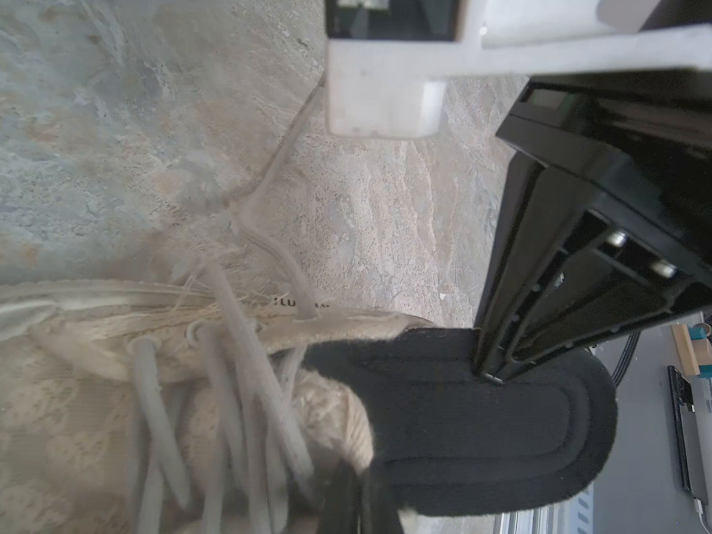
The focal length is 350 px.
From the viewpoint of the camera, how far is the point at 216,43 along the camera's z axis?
0.677 ft

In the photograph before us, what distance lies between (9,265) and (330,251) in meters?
0.142

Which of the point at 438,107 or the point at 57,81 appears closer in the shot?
the point at 438,107

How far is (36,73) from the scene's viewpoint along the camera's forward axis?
0.151m

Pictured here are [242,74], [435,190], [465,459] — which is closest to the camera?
[465,459]

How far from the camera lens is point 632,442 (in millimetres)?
394

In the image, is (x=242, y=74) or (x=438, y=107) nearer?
(x=438, y=107)

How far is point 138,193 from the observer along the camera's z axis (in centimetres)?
16.3

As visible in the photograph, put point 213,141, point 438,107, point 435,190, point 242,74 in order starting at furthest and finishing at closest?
point 435,190, point 242,74, point 213,141, point 438,107

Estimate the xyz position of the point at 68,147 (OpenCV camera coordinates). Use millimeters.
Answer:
(-122, -48, 151)

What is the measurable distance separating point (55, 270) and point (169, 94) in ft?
0.320

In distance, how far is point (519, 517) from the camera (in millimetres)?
260

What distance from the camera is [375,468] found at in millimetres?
86

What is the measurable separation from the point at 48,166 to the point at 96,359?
0.258 ft

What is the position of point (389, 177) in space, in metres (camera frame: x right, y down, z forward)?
(0.025, -0.063, 0.265)

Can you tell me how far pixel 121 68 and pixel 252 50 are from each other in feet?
0.253

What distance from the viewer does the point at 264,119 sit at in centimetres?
21.3

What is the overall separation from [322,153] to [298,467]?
0.607 feet

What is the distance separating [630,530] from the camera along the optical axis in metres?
0.345

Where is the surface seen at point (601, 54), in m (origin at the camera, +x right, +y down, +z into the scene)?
(0.050, -0.041, 0.072)

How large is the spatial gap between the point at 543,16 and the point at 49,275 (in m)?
0.178

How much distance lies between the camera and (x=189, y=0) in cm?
20.3

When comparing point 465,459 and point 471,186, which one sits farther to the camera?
point 471,186
